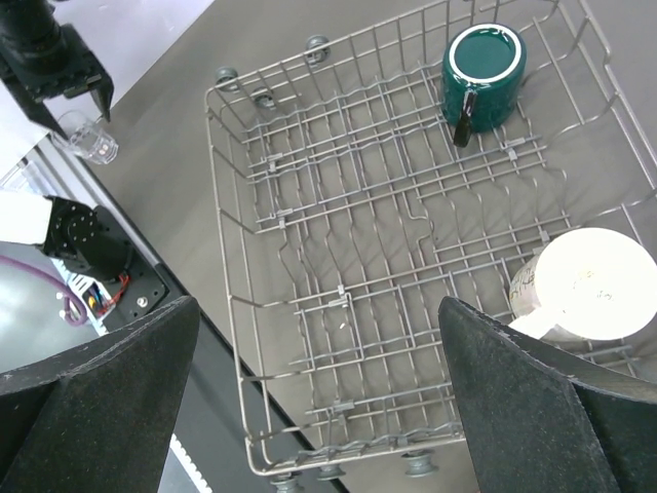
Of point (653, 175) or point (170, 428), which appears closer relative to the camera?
point (170, 428)

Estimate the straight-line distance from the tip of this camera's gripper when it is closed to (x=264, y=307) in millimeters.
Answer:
369

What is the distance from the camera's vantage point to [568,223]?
1.430 ft

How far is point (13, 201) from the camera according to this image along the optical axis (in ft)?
1.352

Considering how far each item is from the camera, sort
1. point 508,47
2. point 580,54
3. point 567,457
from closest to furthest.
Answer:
point 567,457 → point 508,47 → point 580,54

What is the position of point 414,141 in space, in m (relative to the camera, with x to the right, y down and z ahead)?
(0.109, -0.138, 0.510)

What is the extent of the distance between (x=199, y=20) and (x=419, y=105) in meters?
0.420

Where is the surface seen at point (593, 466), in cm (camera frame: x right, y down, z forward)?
(4.4, 3.6, 6.5)

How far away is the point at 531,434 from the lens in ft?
0.276

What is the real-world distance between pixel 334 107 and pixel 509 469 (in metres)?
0.524

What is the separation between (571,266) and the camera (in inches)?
12.29

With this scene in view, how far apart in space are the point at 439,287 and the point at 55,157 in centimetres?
65.8

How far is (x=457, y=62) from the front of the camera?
0.418 m

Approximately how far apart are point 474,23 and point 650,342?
0.435 metres

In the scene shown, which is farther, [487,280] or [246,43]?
[246,43]

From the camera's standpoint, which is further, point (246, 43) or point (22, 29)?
point (246, 43)

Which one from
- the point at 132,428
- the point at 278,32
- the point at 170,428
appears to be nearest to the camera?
the point at 132,428

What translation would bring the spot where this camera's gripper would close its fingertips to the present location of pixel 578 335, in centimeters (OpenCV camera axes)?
(19.2, 4.4, 15.1)

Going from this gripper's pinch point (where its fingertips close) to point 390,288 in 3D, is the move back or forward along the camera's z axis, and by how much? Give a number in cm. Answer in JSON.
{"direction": "forward", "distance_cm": 31.7}

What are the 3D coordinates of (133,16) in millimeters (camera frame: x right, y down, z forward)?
(-327, -392, 670)

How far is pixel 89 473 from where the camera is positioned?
0.263ft

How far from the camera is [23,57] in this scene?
0.442m

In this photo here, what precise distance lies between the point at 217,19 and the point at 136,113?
207mm

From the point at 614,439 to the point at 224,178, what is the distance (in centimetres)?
56.3

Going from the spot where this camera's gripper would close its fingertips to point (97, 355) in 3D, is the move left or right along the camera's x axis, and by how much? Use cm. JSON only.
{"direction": "left", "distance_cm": 4.7}

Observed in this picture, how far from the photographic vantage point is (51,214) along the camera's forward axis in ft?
1.458

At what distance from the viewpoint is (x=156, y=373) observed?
111mm
